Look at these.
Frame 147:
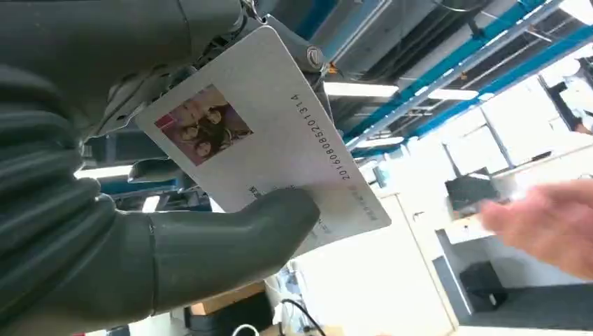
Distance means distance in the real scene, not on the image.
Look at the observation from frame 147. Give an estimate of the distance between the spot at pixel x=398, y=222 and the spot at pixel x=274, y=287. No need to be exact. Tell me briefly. ~0.56 metres
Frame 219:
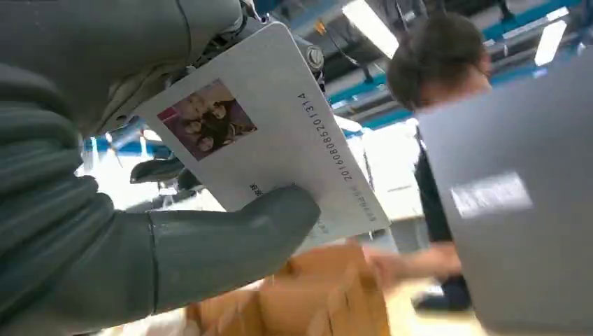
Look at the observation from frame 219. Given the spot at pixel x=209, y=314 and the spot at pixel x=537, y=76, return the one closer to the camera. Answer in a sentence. The spot at pixel x=537, y=76 is nearer.
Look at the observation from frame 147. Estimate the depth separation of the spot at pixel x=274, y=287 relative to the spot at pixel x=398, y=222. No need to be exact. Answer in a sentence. The spot at pixel x=274, y=287 is farther by 0.42 metres.
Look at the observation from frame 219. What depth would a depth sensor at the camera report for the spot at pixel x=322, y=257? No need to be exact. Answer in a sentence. The spot at pixel x=322, y=257 sits about 0.29 metres away.
